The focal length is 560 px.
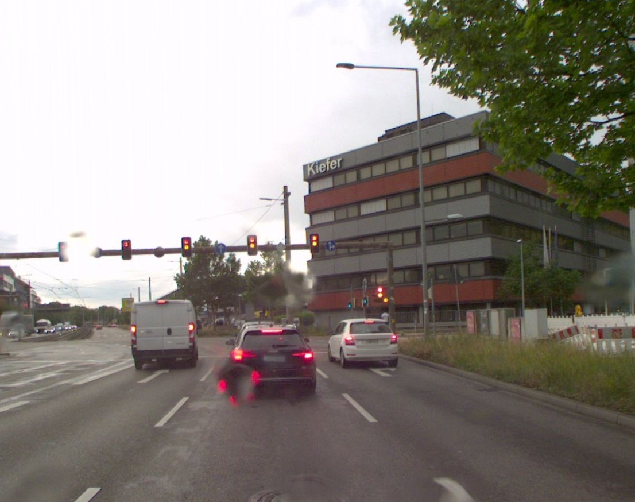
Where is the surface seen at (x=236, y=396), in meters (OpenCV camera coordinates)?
(-1.62, 2.81, 10.53)

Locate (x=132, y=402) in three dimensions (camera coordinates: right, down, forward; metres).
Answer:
(-3.45, 2.76, 9.75)

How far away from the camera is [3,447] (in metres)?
6.18

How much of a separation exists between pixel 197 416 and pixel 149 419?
28.8 inches

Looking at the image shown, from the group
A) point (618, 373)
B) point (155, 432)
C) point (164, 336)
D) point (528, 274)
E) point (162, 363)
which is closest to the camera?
point (155, 432)

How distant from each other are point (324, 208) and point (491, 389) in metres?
57.1

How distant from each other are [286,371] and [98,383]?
530cm

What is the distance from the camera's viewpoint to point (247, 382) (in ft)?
34.3

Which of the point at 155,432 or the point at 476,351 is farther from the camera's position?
the point at 476,351

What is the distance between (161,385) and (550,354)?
8.96 m

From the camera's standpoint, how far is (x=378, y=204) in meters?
63.4

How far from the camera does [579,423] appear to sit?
7.65 m

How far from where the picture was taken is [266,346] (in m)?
10.6

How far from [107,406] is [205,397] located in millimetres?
1872

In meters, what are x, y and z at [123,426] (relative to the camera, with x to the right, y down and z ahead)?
(-2.83, 2.49, 7.59)

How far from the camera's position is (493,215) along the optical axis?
55.2m

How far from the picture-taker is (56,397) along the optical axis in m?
10.4

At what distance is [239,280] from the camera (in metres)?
59.1

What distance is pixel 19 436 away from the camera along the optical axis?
6.84 m

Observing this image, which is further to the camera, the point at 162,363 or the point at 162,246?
the point at 162,246

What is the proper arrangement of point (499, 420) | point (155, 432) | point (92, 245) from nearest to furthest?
point (155, 432) → point (499, 420) → point (92, 245)

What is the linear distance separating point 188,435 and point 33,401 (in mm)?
5053
